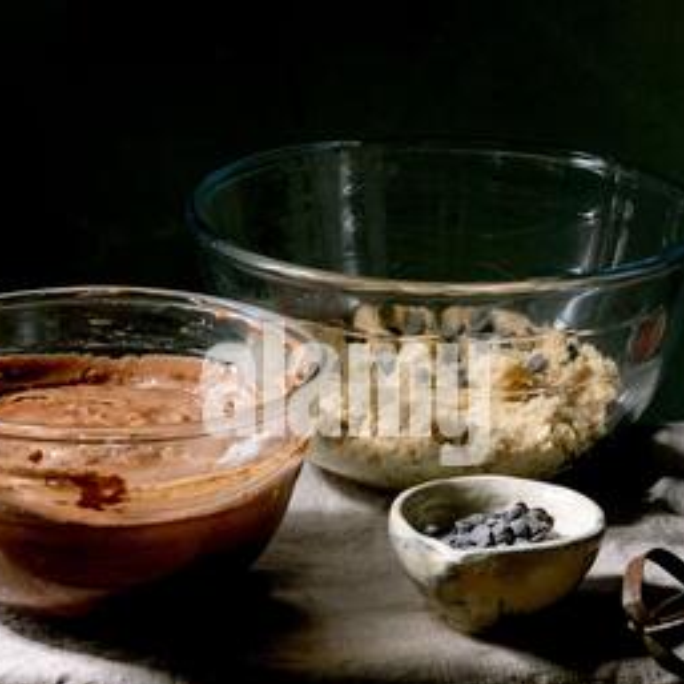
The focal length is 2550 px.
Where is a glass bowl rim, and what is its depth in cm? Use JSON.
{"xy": [448, 288], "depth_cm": 123.4}
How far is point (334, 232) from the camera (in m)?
1.485
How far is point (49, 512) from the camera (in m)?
1.120
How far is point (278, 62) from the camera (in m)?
1.539
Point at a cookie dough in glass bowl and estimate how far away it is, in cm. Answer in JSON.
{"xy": [461, 296], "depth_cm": 124.0}
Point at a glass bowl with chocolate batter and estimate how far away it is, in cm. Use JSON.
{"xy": [94, 437], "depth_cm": 111.9}
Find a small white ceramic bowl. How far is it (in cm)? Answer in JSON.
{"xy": [501, 565], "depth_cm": 115.0}
